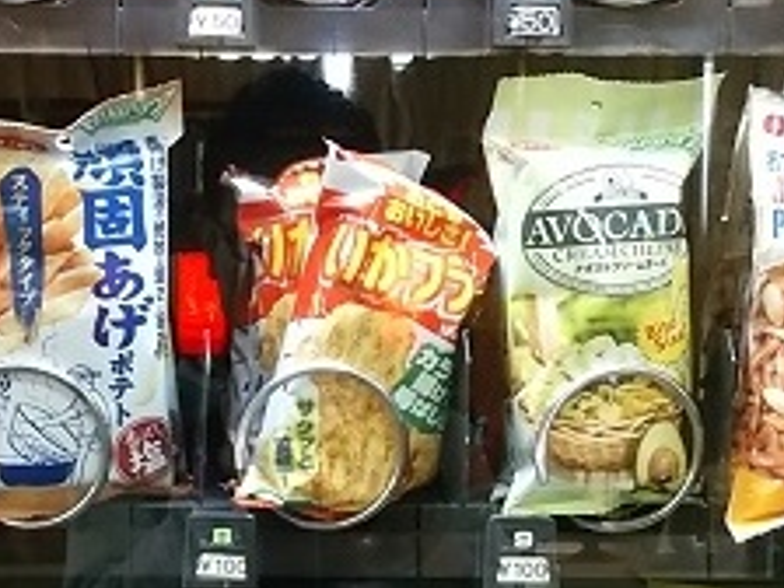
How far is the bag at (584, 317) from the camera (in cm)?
81.2
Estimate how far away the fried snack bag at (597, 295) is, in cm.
81.2
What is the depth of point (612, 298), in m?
0.792
